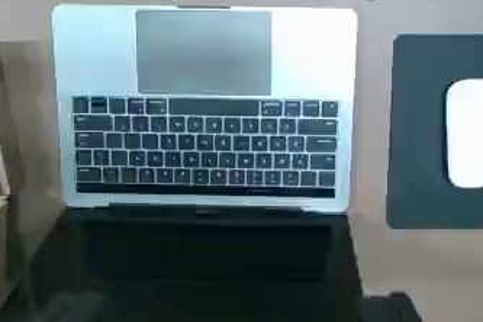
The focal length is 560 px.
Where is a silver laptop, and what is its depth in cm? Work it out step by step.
Location: (218, 106)
Edge pixels: (58, 106), (353, 110)
Size in pixels = √((353 - 58)² + (110 - 106)²) = 295 px
True size ≈ 30.5 cm
Distance = focal length × true size / size in pixels = 560 × 30.5 / 295 = 57.9 cm
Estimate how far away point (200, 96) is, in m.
0.58
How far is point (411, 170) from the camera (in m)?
0.59
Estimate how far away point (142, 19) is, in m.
0.56
